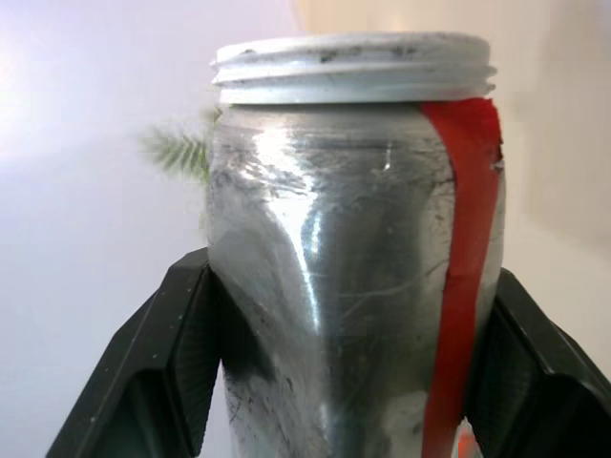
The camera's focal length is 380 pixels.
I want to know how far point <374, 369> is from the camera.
Approximately 6.0 cm
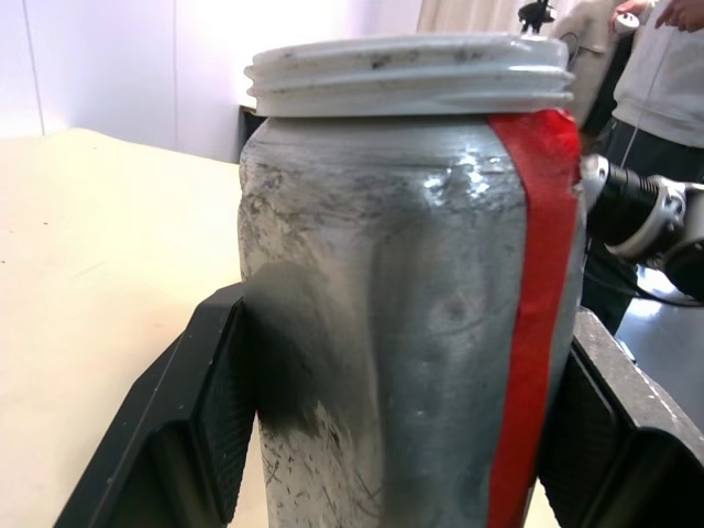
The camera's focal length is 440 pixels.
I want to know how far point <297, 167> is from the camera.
Approximately 6.2 cm
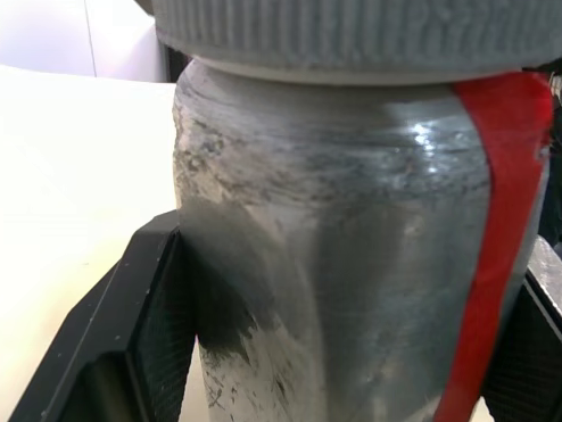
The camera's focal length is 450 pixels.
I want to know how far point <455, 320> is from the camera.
Approximately 6.1 cm
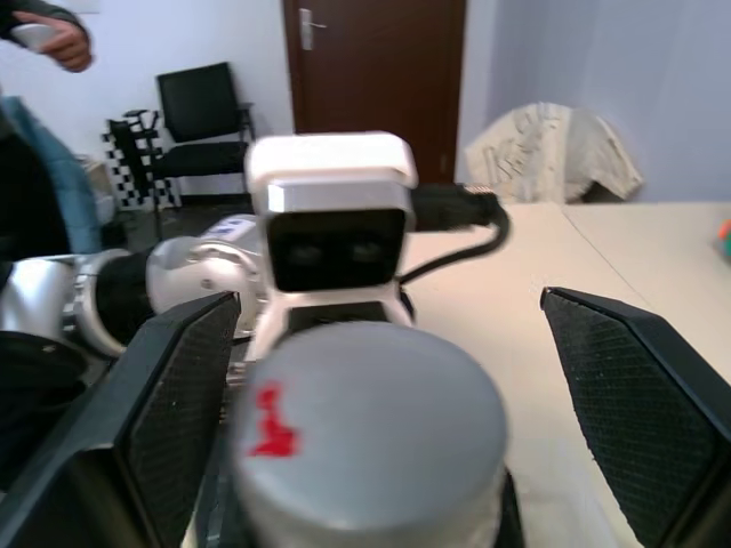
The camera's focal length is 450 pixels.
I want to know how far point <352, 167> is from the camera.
Approximately 12.6 cm
